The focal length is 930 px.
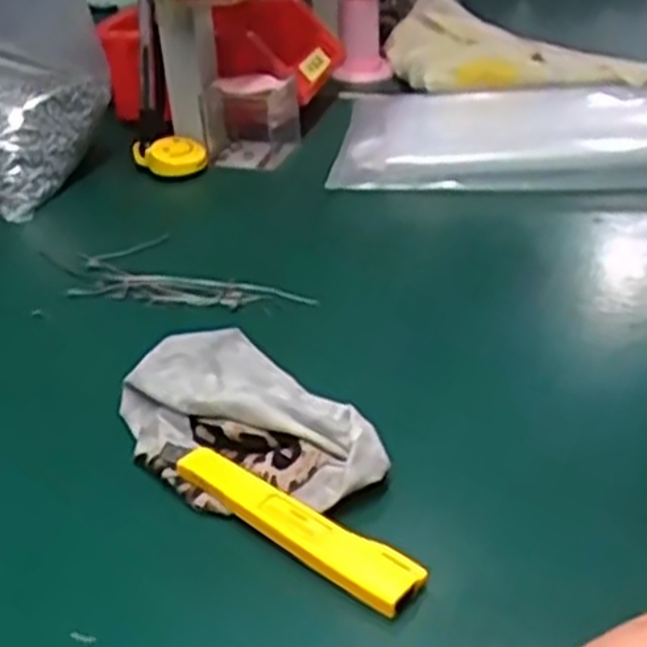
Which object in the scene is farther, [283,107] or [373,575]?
[283,107]

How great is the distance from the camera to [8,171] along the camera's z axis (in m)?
0.645

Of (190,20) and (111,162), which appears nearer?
(190,20)

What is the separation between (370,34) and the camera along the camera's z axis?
88.1 centimetres

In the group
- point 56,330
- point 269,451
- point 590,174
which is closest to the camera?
point 269,451

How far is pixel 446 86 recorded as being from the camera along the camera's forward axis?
2.480ft

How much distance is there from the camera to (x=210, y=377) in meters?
0.422

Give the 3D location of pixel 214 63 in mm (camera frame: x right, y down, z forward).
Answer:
(-82, -194, 696)

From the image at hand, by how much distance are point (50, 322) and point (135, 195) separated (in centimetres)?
24.9

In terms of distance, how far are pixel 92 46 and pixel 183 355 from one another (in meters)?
0.318

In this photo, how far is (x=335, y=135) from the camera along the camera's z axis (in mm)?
748

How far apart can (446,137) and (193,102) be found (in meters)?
0.190

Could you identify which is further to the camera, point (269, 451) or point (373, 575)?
point (269, 451)

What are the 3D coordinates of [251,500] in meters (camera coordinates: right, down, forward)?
(-0.028, 0.069, 0.359)

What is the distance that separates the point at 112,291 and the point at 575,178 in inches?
12.24

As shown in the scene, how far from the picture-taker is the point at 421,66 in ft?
2.581

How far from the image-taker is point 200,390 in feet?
1.331

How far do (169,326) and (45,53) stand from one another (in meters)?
0.251

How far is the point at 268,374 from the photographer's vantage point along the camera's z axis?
446 millimetres

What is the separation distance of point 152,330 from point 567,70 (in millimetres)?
443

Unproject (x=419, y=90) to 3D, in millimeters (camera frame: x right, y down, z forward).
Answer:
(79, -193, 773)

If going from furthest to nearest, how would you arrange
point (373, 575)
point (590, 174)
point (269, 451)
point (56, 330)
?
point (590, 174) > point (56, 330) > point (269, 451) > point (373, 575)

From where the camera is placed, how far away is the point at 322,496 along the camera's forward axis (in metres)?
0.372
